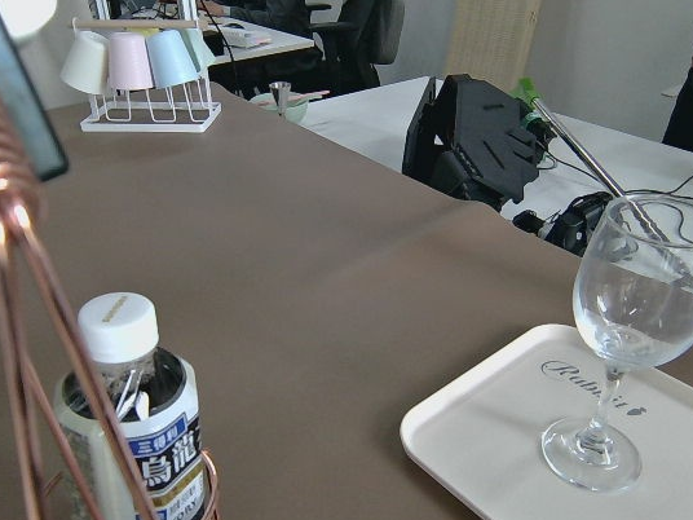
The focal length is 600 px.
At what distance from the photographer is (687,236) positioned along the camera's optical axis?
14.15 inches

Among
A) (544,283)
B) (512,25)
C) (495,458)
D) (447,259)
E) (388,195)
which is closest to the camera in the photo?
(495,458)

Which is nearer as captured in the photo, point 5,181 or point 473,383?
point 5,181

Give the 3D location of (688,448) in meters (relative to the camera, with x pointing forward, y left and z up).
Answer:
(0.446, -0.256, -0.141)

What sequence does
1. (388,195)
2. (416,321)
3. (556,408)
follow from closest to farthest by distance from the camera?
(556,408), (416,321), (388,195)

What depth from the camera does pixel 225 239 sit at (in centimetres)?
73.2

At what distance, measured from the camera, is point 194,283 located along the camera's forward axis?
649 millimetres

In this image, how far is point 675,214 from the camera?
1.190 feet

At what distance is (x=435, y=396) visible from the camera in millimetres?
480

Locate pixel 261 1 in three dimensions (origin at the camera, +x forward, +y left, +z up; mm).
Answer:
(2731, 383, 1165)

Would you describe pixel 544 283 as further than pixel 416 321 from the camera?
Yes

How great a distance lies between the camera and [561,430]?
1.510ft

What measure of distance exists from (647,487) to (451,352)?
0.188 metres

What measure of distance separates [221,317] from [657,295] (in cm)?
40.1

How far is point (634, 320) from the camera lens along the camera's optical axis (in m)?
0.341

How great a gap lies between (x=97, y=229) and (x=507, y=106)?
0.666 meters

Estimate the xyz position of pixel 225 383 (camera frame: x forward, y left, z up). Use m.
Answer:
(0.515, 0.105, -0.107)

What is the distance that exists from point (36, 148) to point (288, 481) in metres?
0.357

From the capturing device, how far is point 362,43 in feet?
9.277

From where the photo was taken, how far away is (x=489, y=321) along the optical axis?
1.921 ft

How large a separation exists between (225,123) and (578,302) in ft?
2.839

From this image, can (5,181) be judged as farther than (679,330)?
No

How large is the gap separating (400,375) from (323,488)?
0.433 ft
